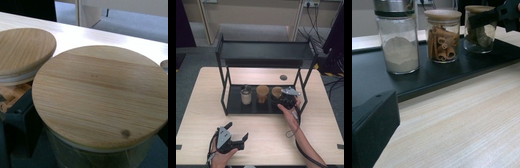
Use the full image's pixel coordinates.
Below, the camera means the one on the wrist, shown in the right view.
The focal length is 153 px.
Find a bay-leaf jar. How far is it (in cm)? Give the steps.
Position in the image: (479, 29)
Edge pixels: (465, 28), (495, 30)
Size in pixels = sqrt((495 - 465)**2 + (30 - 28)**2) = 30 px
True size ~ 6.5 cm
Distance = focal length * true size / size in pixels = 153 * 6.5 / 30 = 33.1 cm
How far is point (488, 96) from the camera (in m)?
0.220
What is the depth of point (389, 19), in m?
0.203
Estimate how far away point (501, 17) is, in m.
0.273
